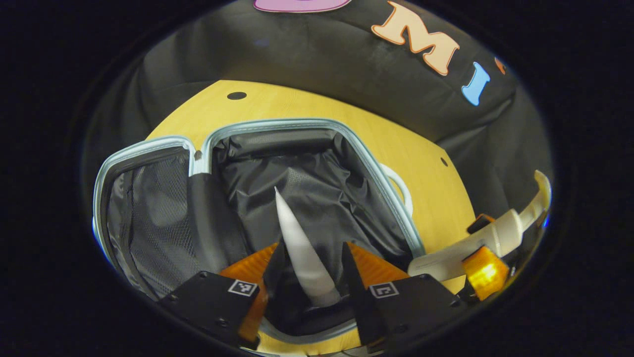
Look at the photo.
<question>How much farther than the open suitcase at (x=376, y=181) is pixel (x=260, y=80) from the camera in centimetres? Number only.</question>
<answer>16.2</answer>
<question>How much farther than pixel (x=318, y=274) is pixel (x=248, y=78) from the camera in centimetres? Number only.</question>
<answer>25.9</answer>
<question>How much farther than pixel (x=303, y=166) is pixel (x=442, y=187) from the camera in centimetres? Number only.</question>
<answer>16.3</answer>
